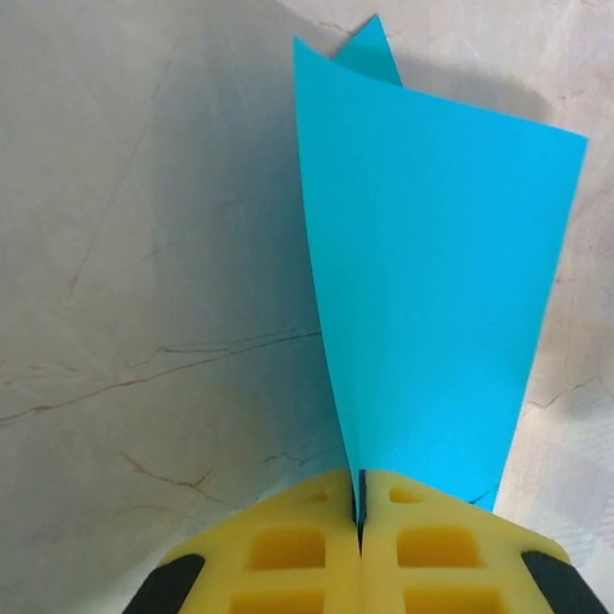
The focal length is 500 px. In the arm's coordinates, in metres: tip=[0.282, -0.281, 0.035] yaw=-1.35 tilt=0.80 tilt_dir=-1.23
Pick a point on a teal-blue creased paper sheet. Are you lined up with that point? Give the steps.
Teal-blue creased paper sheet: pixel (438, 198)
Spot straight below the gripper: (300, 458)
Gap right in the picture: about 0.035 m
Gap up in the picture: about 0.051 m
Picture right, in the arm's axes = (cos(yaw), sin(yaw)) = (cos(-1.35), sin(-1.35)) = (0.219, -0.976)
Picture up, in the arm's axes = (-sin(yaw), cos(yaw)) = (0.976, 0.219)
Move = gap right * picture right + gap up * picture up = 0.035 * (0.219, -0.976) + 0.051 * (0.976, 0.219) = (0.057, -0.023) m
New position = tip + move = (0.282, -0.281) + (0.057, -0.023) = (0.339, -0.304) m
Length of the move = sqrt(0.057^2 + (-0.023)^2) = 0.061 m
Lined up (within 0.02 m)? 0.061 >= 0.02, so no
